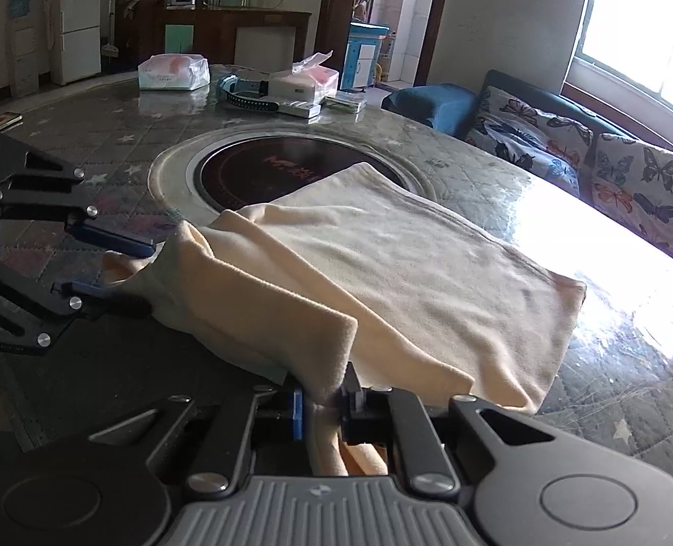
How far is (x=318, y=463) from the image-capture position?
134 millimetres

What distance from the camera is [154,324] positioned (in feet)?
0.71

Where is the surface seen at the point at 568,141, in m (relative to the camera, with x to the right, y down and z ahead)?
(1.140, -0.647, 1.538)

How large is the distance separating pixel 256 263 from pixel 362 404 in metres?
0.16

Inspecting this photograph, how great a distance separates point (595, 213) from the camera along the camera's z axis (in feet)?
1.66

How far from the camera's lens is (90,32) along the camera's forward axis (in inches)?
111.11

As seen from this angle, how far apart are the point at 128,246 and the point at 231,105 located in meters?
0.45

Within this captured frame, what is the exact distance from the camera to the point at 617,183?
1443mm

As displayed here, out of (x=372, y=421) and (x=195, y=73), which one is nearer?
(x=372, y=421)

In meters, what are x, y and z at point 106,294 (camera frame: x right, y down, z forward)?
(-0.129, 0.012, 0.187)

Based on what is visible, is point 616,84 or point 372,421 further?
point 616,84

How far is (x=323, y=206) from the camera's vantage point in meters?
0.35

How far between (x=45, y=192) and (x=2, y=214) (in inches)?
1.17

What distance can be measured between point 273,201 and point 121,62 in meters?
4.72

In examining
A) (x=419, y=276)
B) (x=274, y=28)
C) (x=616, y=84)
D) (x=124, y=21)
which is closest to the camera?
(x=419, y=276)

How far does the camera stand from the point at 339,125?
0.56 metres

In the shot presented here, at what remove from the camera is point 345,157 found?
465mm

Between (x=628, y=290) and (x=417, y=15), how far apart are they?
4.63 m

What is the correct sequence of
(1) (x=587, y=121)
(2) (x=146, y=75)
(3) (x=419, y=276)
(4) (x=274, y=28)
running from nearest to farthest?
1. (3) (x=419, y=276)
2. (2) (x=146, y=75)
3. (1) (x=587, y=121)
4. (4) (x=274, y=28)

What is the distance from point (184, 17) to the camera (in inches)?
77.64

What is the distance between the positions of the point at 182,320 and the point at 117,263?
0.240ft

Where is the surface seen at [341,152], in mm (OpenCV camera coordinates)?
(8, -157, 478)

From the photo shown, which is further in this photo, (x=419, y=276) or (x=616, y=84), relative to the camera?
(x=616, y=84)
